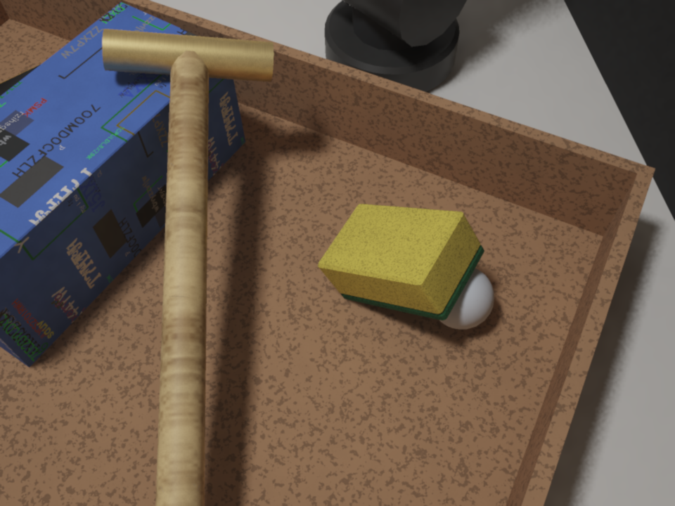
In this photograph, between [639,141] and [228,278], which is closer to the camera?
[228,278]

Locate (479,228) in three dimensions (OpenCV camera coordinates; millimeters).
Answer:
(107, -19, 503)

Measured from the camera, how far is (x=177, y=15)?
53.6cm

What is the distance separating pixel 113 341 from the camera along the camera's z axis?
458 mm

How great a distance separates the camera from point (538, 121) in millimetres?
566

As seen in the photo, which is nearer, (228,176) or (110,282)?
(110,282)

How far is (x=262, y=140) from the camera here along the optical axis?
55.7 cm

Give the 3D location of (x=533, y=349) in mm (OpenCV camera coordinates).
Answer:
(131, 65, 448)

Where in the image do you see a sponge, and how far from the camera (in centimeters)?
(403, 258), 40.8 centimeters

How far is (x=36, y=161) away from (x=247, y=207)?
6.17 inches

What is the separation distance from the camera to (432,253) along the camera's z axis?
15.68 inches

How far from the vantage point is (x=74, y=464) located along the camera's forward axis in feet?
1.351

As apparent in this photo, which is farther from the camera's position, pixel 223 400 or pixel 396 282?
pixel 223 400

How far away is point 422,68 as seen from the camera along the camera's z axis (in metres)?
0.559

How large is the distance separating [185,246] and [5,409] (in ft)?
0.555

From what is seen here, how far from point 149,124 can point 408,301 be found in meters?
0.205

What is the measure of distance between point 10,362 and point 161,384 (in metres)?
0.149

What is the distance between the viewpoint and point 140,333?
460 millimetres
